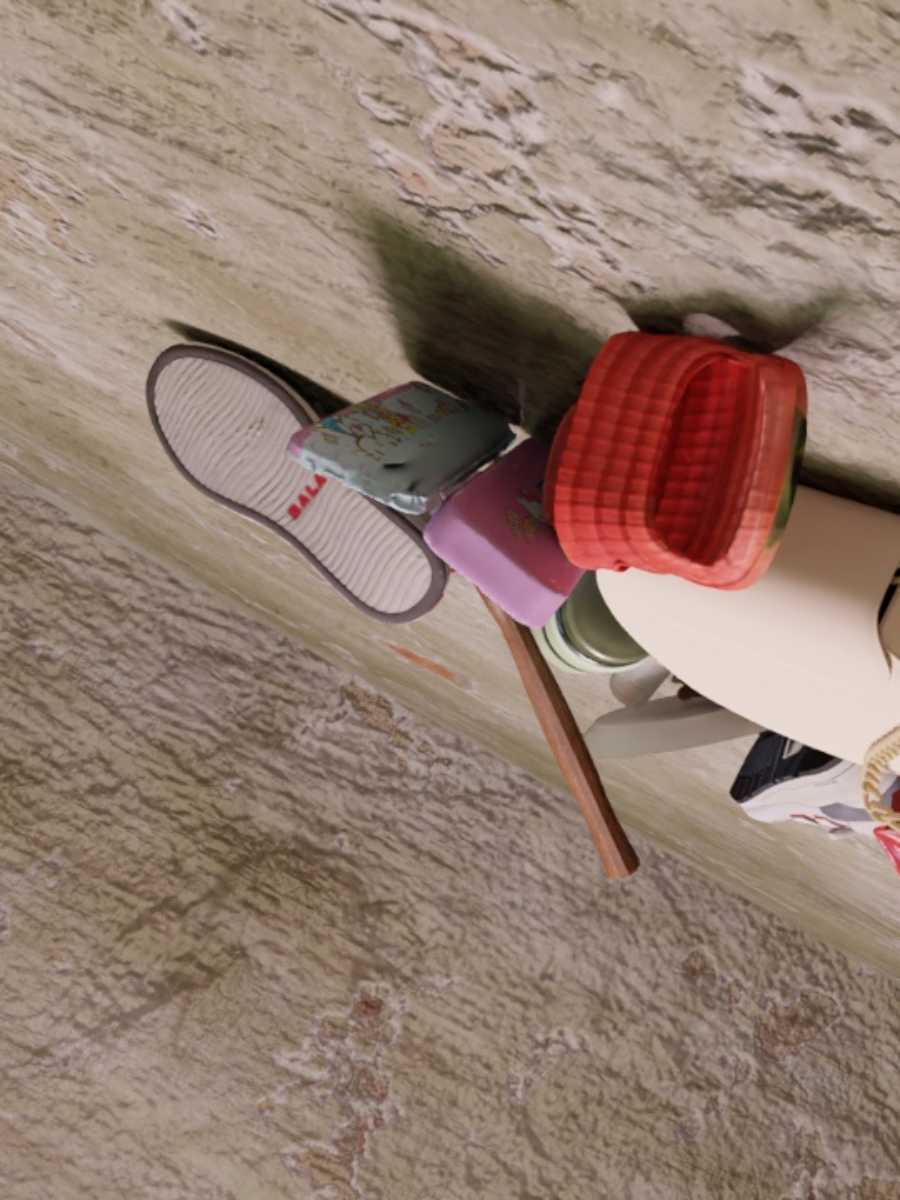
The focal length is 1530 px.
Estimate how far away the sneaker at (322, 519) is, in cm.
107.8
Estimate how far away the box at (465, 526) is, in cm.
78.4
